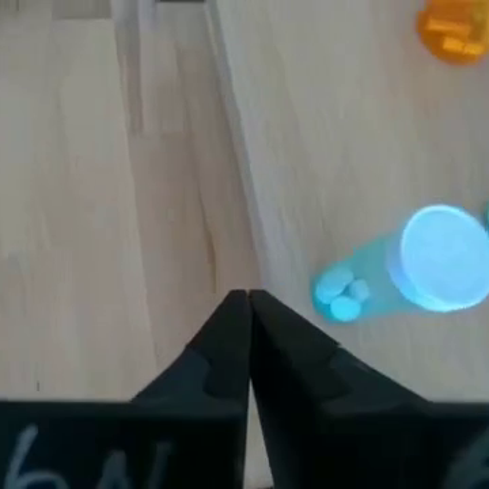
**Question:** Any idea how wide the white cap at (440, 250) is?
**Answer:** About 0.026 m

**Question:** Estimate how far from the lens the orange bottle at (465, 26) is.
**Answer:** About 0.199 m

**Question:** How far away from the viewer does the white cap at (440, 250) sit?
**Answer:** About 0.110 m

